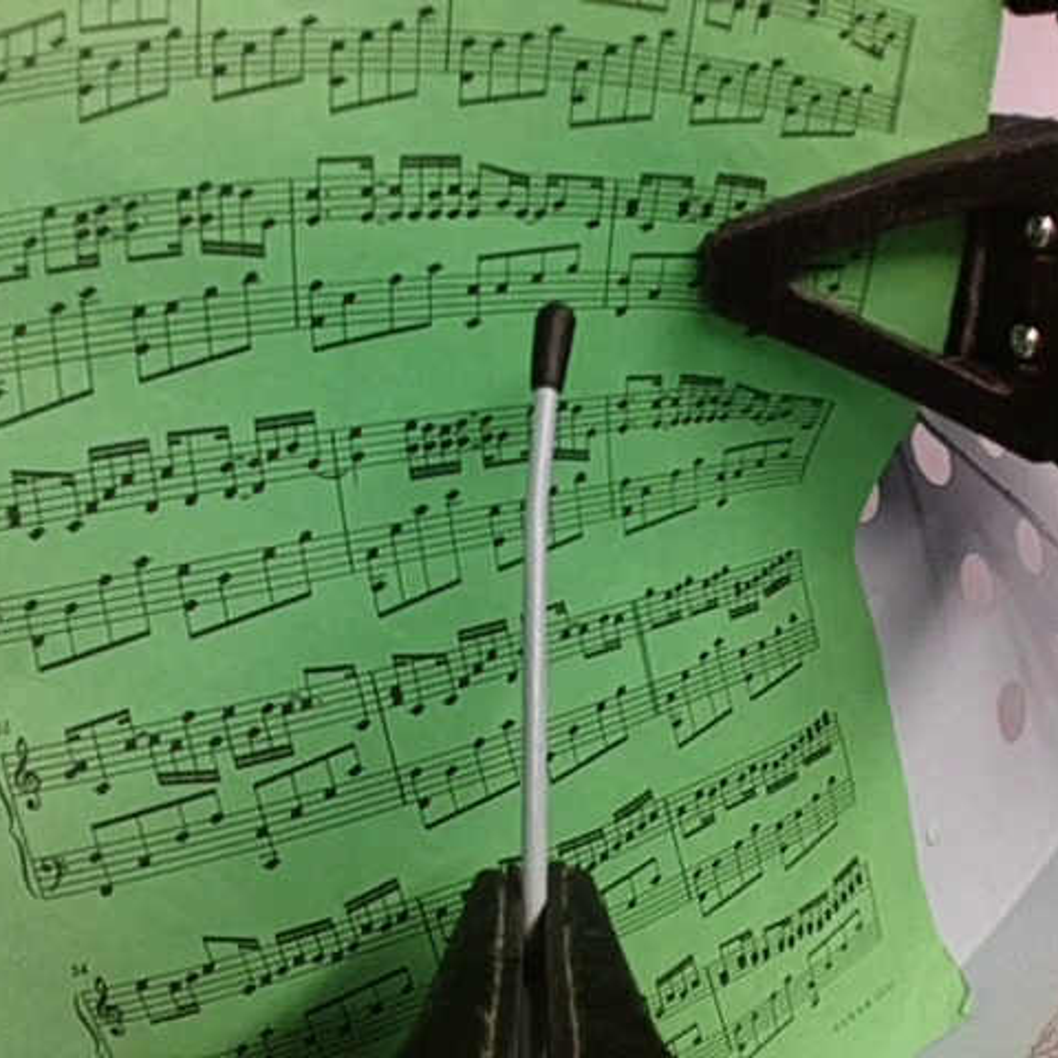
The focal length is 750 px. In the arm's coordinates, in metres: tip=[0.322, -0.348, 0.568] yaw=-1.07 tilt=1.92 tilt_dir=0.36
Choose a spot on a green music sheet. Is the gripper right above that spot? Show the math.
Green music sheet: at (197, 270)
Where the gripper would land: (533, 898)
Gap right in the picture ≈ -0.011 m
Gap up in the picture ≈ 0.008 m
Picture right, in the arm's axes = (cos(yaw), sin(yaw)) = (cos(-1.07), sin(-1.07)) = (0.480, -0.877)
Picture up, in the arm's axes = (-sin(yaw), cos(yaw)) = (0.877, 0.480)
Move = gap right · picture right + gap up · picture up = -0.011 · (0.480, -0.877) + 0.008 · (0.877, 0.480) = (0.002, 0.013) m
New position = tip + move = (0.322, -0.348) + (0.002, 0.013) = (0.324, -0.335) m
Distance to move = √(0.002² + 0.013²) = 0.013 m
Lined up (within 0.02 m)? 0.013 < 0.02, so yes
